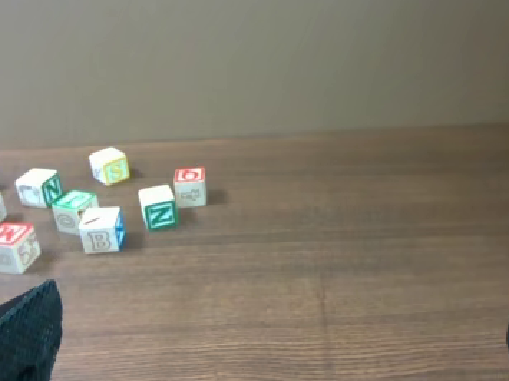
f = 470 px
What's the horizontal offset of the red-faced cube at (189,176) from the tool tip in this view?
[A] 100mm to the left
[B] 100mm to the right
A
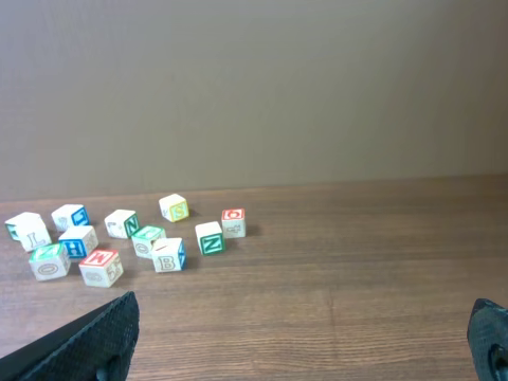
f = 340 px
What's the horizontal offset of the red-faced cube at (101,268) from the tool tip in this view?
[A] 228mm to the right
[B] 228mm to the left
B
